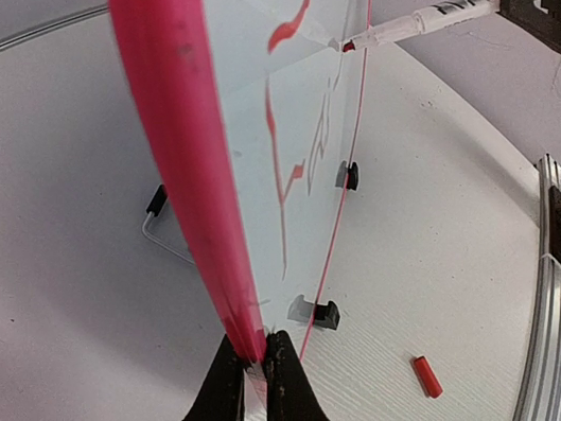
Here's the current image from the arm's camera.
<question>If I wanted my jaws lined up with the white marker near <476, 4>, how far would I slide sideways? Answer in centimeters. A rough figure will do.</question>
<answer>Should be 9 cm to the right.</answer>
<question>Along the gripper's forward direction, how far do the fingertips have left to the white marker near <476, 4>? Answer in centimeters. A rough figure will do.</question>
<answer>Roughly 7 cm ahead of the tips.</answer>
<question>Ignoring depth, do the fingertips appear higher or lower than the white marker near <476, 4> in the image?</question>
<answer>In the image, the fingertips appear lower than the white marker near <476, 4>.</answer>
